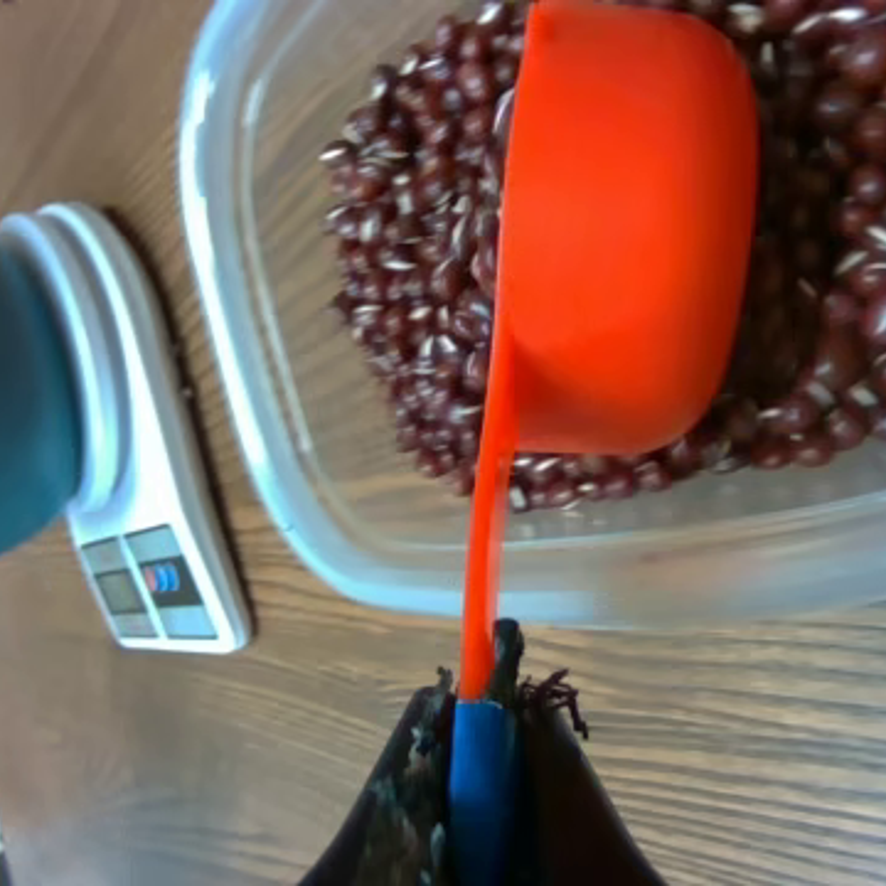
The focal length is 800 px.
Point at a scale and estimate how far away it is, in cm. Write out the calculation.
Pixel: (151, 542)
Opposite edges: (53, 206), (183, 650)
Apparent span = √((183 − 53)² + (650 − 206)²) = 463 px
Actual span ≈ 21.1 cm
Distance = focal length × actual span / apparent span = 800 × 21.1 / 463 = 36.5 cm
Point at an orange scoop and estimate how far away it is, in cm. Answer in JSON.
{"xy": [631, 168], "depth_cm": 9.8}
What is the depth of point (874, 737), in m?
0.16
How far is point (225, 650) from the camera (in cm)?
35.2
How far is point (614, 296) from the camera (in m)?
0.10
